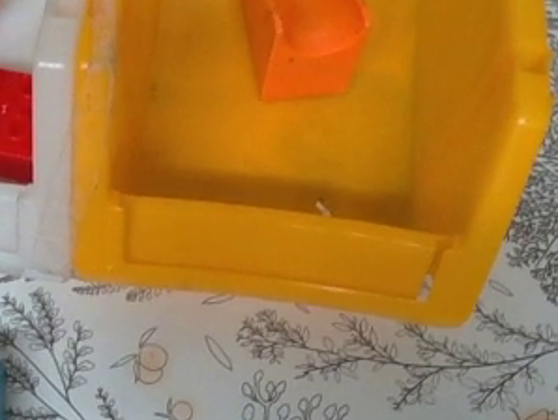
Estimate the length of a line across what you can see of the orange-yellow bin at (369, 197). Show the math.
True span ~ 12.1 cm
Opposite edges: (77, 92), (549, 92)
Span in pixels = 549 - 77 = 472 px
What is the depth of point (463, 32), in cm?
22.8
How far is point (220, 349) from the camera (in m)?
0.244
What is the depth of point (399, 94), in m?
0.270
